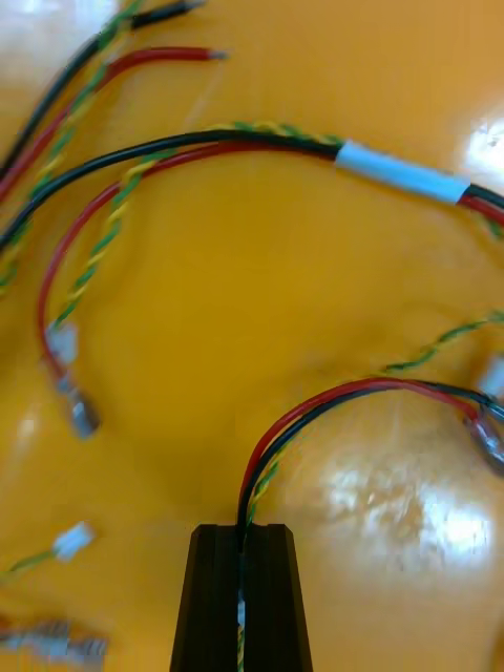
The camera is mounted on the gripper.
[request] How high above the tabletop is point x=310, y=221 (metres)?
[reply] 0.000
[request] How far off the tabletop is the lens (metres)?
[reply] 0.085
